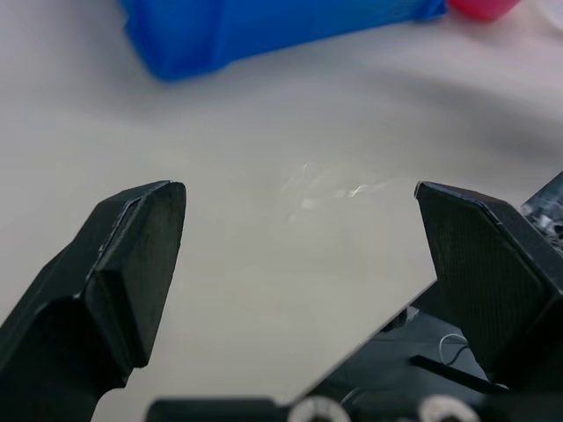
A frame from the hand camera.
the surface at 91,228 camera depth = 0.064 metres.
range the surface at 120,354 to the surface at 436,13 = 0.386 metres.
the surface at 464,304 observed depth = 0.075 metres.
Euclidean the surface at 431,24–the surface at 464,304 = 0.354 metres.
